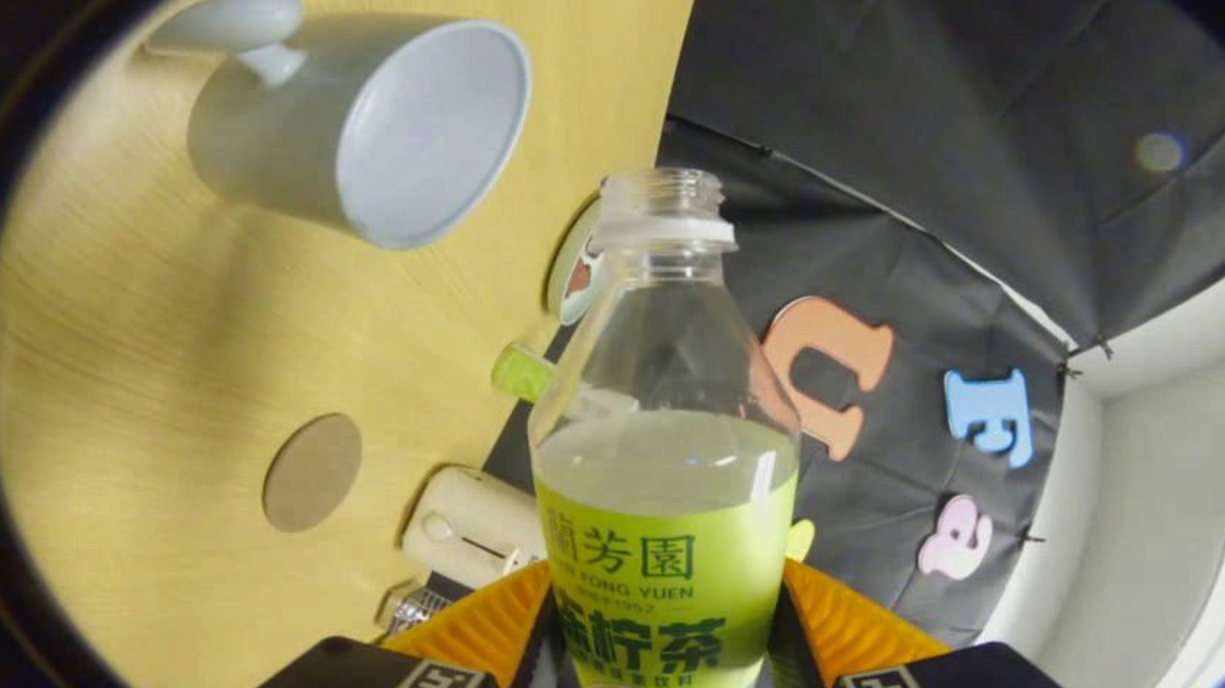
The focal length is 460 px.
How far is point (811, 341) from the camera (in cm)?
88.3
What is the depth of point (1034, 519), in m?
1.039
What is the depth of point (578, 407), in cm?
9.5
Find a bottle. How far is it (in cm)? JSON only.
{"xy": [664, 427], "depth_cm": 9.0}
